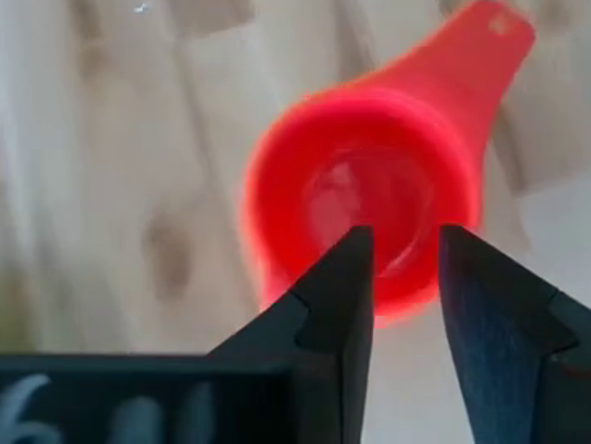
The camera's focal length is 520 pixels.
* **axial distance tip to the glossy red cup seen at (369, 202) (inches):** 4
